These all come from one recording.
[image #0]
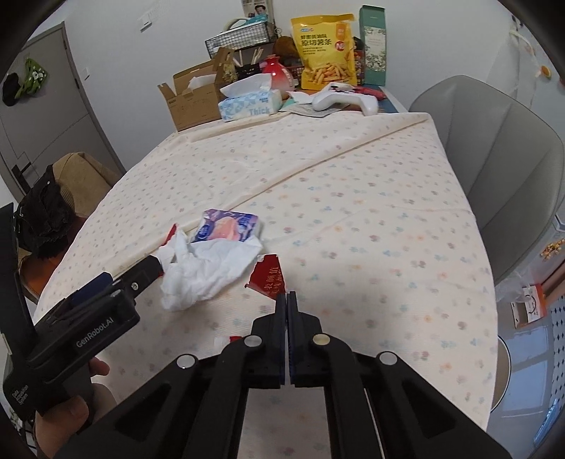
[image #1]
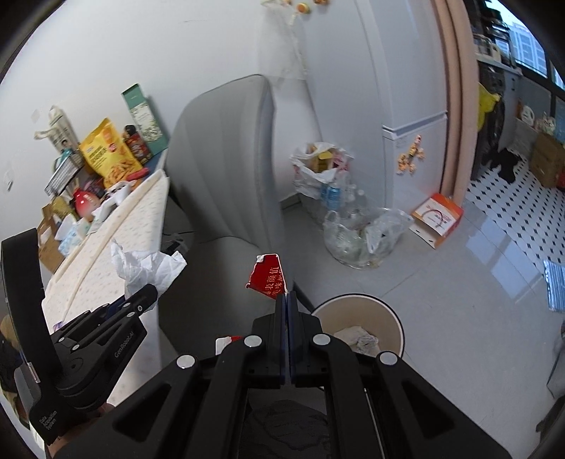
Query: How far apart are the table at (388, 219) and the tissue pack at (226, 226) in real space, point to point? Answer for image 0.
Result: 17.4 cm
